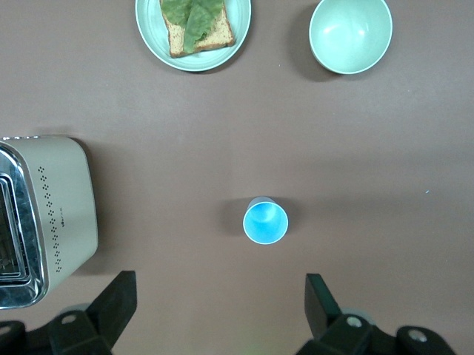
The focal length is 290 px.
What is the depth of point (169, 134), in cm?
55.2
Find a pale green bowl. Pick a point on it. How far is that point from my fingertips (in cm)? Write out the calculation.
Where the fingertips would meet: pixel (221, 289), depth ≈ 16.4 cm
Pale green bowl: pixel (349, 29), depth ≈ 50.3 cm
Forward = object depth − fingertip depth = 50.3 − 16.4 = 33.9 cm
Right of the fingertips ≈ 20.6 cm
Down from the fingertips ≈ -32.9 cm
Total distance = √(forward² + right² + down²) = √(33.9² + 20.6² + (-32.9)²) = 51.5 cm
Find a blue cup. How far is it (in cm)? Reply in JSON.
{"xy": [265, 220], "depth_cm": 57.6}
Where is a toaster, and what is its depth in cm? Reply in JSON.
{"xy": [48, 221], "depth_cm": 42.4}
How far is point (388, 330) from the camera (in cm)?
62.5
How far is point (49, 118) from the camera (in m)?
0.55
